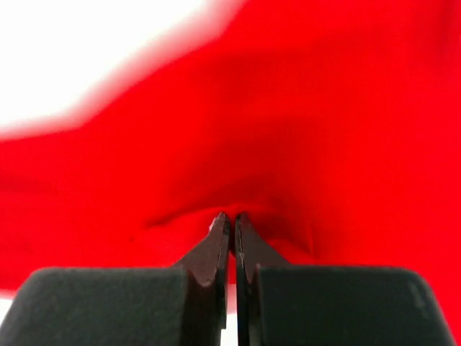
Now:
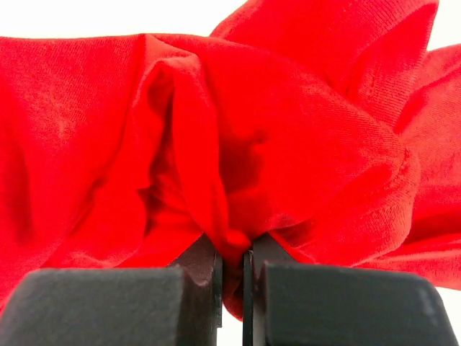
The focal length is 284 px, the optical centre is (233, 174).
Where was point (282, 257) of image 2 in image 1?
on the gripper
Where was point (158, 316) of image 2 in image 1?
on the gripper
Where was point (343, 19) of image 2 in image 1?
out of view
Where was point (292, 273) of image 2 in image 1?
on the gripper
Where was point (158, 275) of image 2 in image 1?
on the gripper
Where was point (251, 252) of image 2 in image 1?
on the gripper
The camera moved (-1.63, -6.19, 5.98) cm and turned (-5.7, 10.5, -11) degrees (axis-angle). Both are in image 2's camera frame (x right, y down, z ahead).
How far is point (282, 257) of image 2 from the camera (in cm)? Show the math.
Match in image 1: it moves with the camera, so can't triangulate
Depth by eye ≈ 8.6 cm
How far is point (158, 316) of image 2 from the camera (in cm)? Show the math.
Match in image 1: it moves with the camera, so can't triangulate
Depth by eye ≈ 3.1 cm
